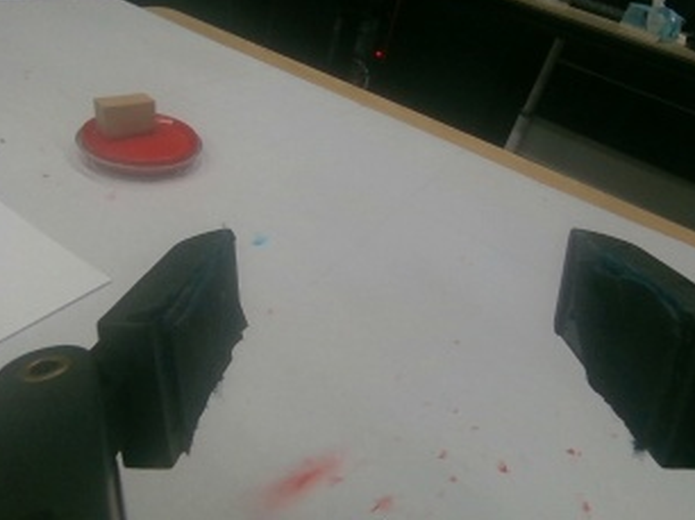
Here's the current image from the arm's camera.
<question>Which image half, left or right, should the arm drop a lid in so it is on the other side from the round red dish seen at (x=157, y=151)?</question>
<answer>right</answer>
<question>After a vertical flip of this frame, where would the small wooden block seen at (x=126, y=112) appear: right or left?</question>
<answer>left</answer>
